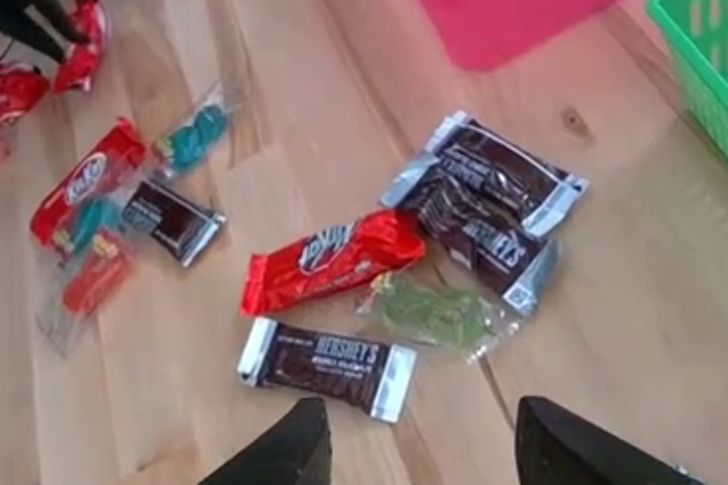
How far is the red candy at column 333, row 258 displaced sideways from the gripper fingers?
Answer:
Left 0.031 metres
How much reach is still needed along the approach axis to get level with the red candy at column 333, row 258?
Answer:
Around 0.177 metres
